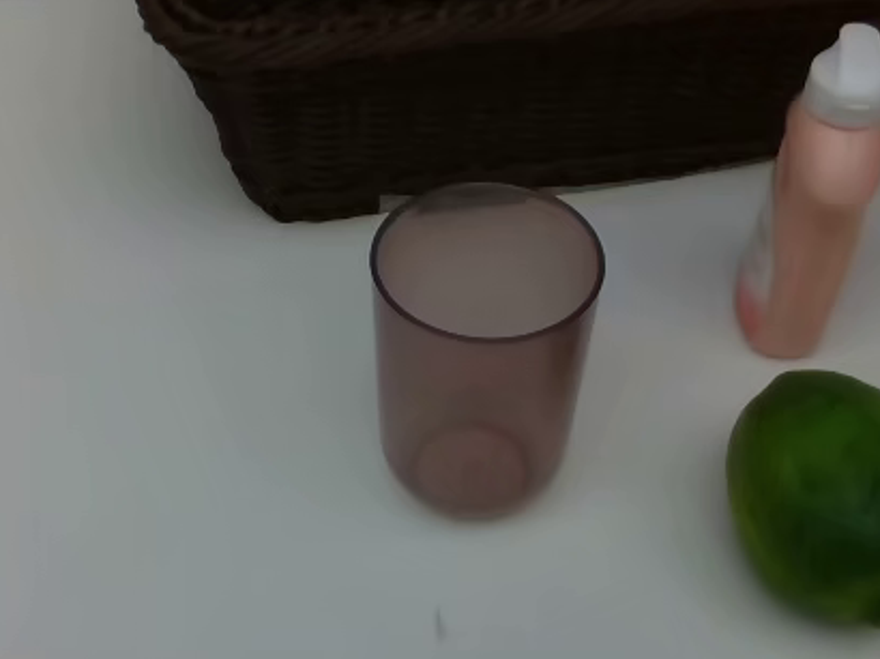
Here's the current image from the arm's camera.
Input: To start with the leftmost of the two items in the image, which should the arm pick up, the cup or the pink bottle at pixel [820, 202]?
A) the cup
B) the pink bottle
Output: A
Input: Which side of the pink bottle at pixel [820, 202], left or right, should a spoon go if it must sit between the pink bottle at pixel [820, 202] and the cup in the picture?
A) right
B) left
Output: B
